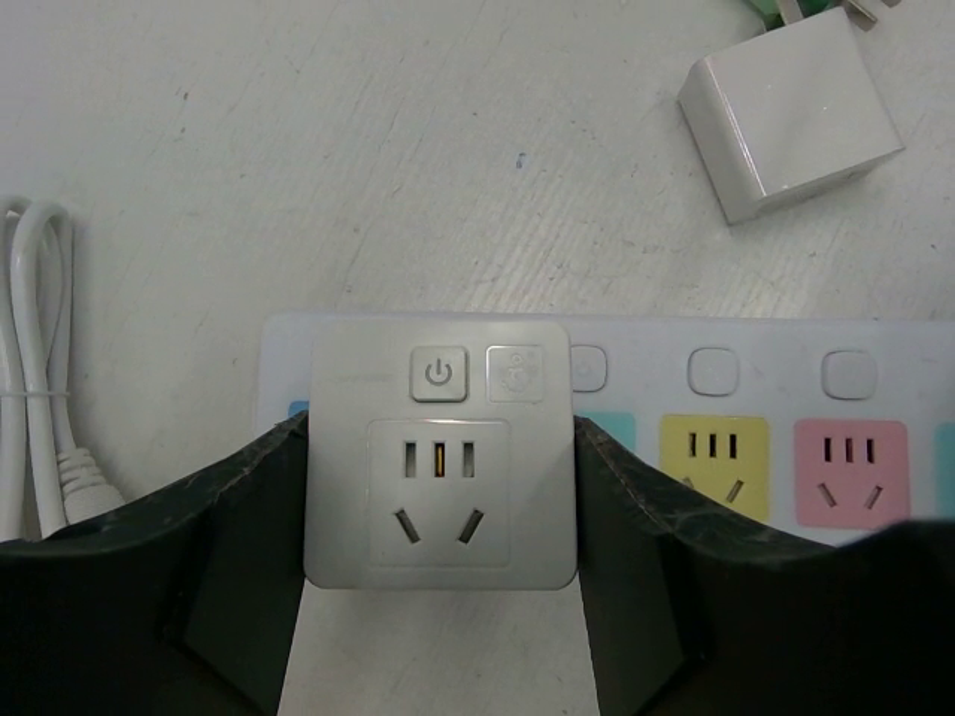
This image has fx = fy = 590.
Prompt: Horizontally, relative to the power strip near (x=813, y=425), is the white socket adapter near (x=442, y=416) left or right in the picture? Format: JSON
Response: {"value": "left"}

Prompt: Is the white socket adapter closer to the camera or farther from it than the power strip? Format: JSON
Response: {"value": "closer"}

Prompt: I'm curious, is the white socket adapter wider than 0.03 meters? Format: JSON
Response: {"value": true}

